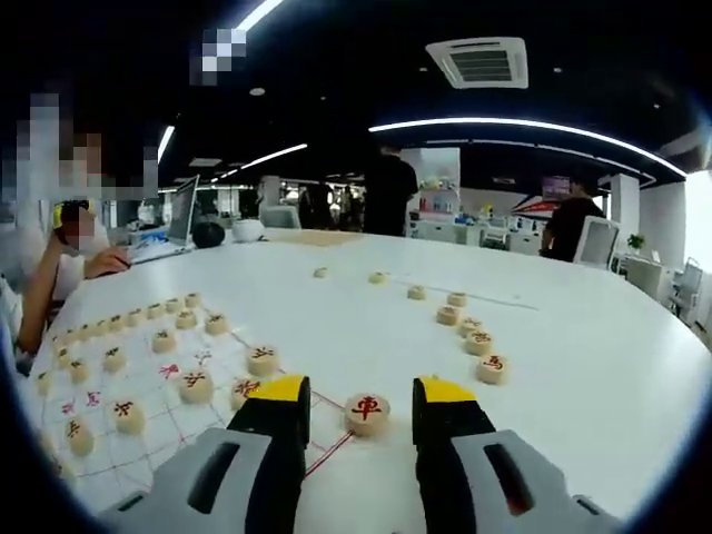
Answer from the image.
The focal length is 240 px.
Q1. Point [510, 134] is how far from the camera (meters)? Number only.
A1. 3.452

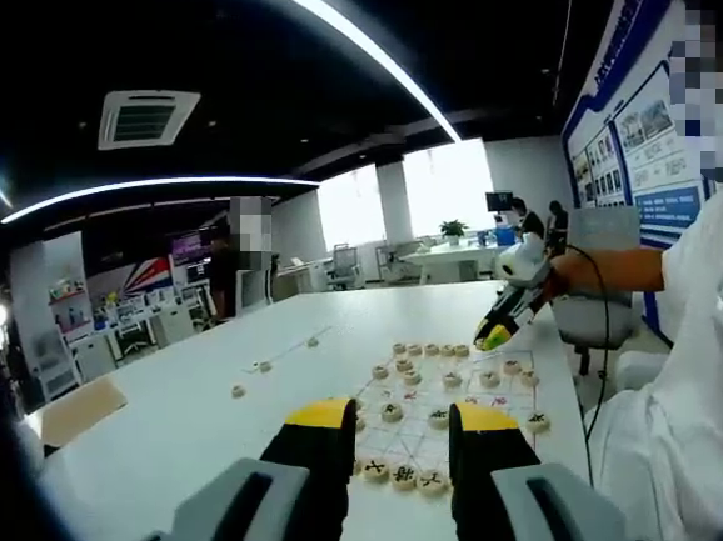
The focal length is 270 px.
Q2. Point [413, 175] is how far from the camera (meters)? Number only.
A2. 4.845

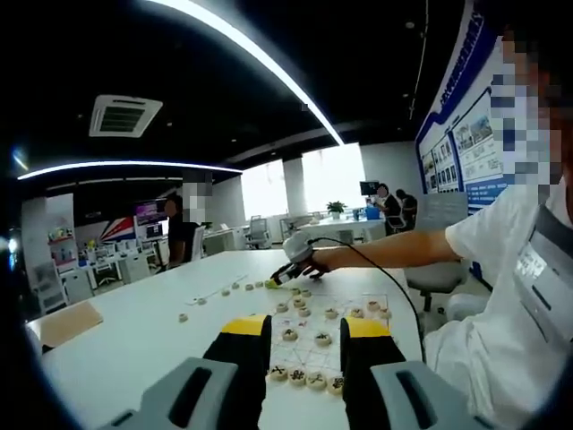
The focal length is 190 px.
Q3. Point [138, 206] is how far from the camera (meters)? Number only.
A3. 2.318

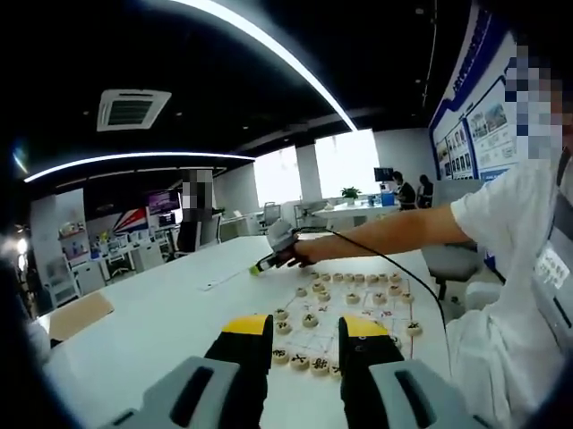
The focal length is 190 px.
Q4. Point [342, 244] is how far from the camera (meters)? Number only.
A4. 0.455

